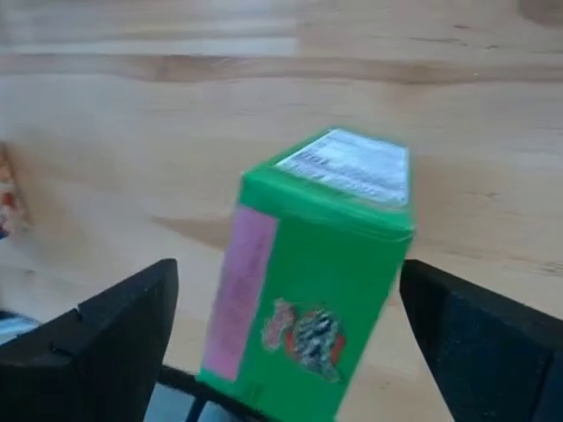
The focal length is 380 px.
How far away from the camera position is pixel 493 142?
7.14 inches

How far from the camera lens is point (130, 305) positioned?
7.4 cm

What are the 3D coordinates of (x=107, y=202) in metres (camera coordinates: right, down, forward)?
(-0.126, -0.006, 0.265)

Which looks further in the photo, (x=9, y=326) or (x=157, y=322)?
(x=9, y=326)

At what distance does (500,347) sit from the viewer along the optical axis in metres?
0.070

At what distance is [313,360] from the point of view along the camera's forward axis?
0.105 m

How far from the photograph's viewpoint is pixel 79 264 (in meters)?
0.295

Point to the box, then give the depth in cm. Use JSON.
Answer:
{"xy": [323, 253], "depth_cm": 9.5}

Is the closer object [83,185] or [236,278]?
[236,278]

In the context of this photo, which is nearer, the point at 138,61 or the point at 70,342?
the point at 70,342

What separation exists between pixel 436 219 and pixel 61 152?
25.2cm

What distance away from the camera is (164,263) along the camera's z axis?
9.9 cm

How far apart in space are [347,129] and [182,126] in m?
0.099

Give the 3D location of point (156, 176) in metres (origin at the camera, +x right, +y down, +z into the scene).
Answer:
(-0.082, -0.023, 0.245)

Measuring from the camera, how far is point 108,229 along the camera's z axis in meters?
0.273

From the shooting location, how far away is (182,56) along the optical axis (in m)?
0.214

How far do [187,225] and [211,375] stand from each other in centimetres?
14.4

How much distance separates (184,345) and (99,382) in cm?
23.8
